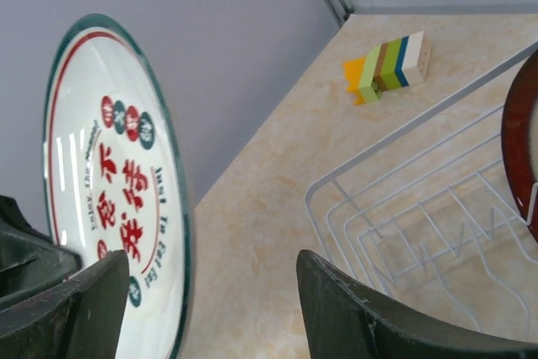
1. Based on the image, should the gripper go right or left to steer clear of the dish rack at (421, 225)?
A) left B) right
A
2. With a forward move of 0.08 m, do the fingertips end up beyond where they'd be level with the dish rack at (421, 225)?
A) No B) Yes
A
